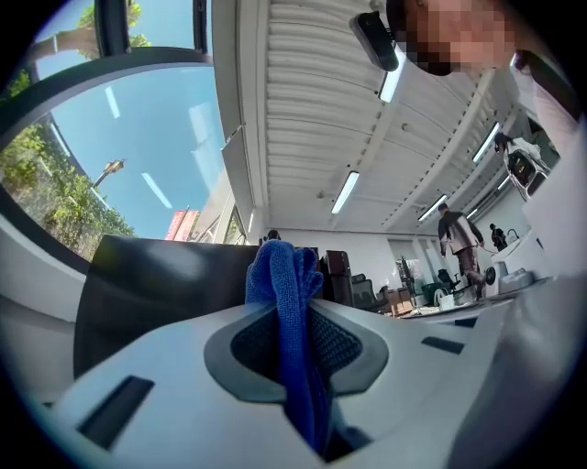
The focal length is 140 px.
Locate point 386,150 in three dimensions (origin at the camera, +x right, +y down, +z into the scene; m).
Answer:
(1.874, -1.634, 2.220)

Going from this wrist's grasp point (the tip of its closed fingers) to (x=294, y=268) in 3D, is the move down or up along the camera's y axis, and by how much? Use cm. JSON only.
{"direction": "up", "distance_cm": 2.9}

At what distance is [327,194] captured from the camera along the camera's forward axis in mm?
3274

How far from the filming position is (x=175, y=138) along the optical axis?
2.408ft

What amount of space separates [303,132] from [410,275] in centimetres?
529.1

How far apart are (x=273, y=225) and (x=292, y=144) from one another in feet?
7.67

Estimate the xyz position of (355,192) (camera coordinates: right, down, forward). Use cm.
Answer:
(156.0, -98.7, 320.3)

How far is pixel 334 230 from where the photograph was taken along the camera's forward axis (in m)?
4.32

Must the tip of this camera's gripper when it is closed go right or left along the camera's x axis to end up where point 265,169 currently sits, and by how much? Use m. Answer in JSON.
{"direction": "left", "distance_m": 0.509}

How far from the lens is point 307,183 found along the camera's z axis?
3.00 metres

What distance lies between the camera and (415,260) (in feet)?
13.67

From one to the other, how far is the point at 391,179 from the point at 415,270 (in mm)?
3539

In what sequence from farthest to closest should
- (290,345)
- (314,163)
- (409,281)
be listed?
(409,281) → (314,163) → (290,345)

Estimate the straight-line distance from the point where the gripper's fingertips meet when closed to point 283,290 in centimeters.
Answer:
3.5

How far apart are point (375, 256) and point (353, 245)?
2.700 ft

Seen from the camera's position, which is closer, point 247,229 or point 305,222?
point 247,229

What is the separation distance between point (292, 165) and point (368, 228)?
340.3 cm

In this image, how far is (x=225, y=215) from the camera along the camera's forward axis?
5.616 feet

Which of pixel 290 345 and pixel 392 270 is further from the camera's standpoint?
pixel 392 270

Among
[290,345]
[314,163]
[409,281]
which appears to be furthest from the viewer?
[409,281]

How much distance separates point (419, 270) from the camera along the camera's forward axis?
155.43 inches

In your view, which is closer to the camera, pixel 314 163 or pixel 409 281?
pixel 314 163

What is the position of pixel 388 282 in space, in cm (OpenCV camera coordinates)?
(289.5, 151.3, 357.7)

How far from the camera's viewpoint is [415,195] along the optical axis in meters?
3.01

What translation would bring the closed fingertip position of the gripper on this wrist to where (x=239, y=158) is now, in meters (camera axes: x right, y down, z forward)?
(-0.767, -1.125, 1.702)

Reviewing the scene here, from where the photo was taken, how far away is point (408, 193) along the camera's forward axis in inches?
123.42

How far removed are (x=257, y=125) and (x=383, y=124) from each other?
2.08m
